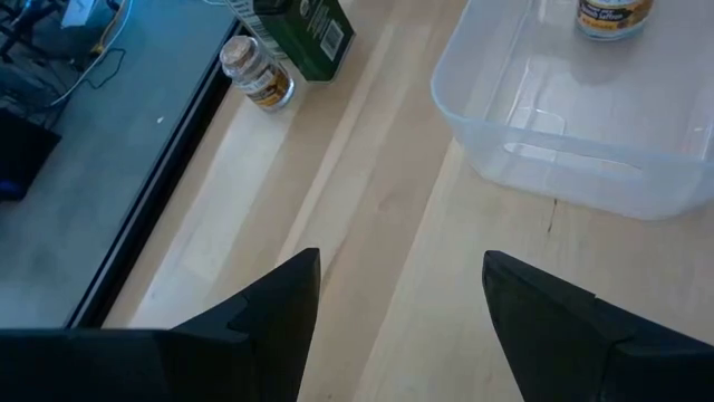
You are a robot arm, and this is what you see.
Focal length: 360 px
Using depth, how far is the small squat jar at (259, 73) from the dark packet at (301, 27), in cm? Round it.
~5 centimetres
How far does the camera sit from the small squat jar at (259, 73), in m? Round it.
~0.30 metres
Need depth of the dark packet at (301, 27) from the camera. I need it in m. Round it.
~0.27 metres
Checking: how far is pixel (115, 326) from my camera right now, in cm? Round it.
~31 centimetres
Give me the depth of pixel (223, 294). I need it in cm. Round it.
~28 centimetres
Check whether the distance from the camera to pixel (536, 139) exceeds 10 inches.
No
